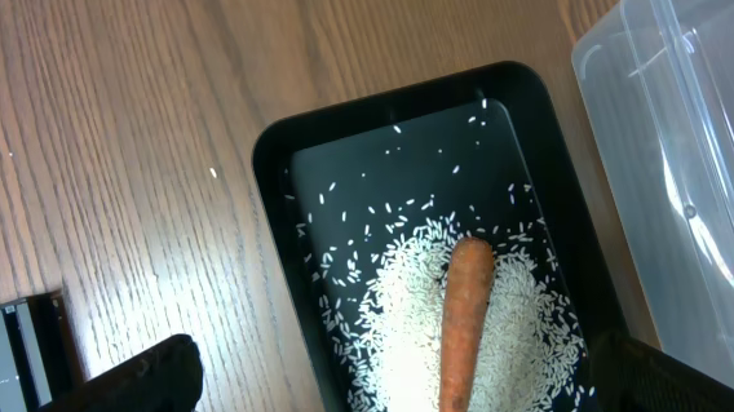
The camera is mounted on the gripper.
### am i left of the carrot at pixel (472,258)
Yes

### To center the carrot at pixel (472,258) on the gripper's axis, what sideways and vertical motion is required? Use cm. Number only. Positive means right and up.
4.9, -7.0

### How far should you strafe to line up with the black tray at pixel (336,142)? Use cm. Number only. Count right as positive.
-3.8

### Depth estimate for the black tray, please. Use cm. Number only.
28.1

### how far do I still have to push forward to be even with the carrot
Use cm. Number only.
14.8

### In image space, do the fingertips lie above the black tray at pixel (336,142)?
No

